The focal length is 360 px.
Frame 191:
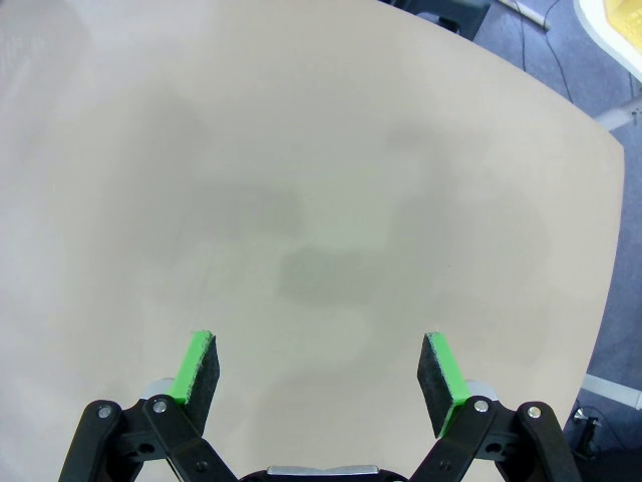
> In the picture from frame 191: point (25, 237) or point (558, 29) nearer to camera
point (25, 237)
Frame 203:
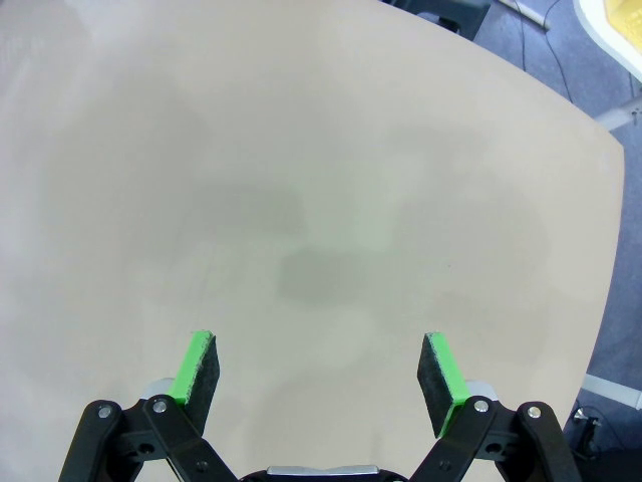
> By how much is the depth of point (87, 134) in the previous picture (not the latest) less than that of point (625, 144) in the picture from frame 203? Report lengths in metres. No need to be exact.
1.03
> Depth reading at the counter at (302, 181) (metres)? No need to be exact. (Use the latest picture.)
0.26
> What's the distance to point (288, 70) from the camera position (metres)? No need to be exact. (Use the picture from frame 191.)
0.26
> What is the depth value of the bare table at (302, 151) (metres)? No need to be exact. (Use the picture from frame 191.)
0.26
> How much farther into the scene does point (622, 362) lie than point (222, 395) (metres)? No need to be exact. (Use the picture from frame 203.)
0.96
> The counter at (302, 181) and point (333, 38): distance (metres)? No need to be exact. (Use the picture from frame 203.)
0.13
